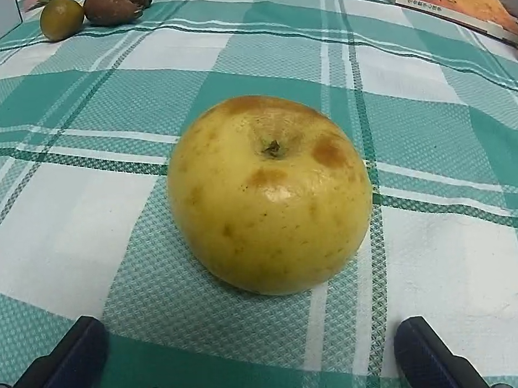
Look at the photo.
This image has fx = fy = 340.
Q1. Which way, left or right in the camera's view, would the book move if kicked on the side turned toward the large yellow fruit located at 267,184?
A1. Right.

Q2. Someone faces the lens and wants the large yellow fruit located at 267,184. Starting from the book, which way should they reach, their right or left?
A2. Right.

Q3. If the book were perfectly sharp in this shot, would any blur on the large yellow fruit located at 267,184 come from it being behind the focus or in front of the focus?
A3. In front of the focus.

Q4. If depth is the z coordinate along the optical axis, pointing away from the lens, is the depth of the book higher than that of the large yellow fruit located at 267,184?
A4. Yes.

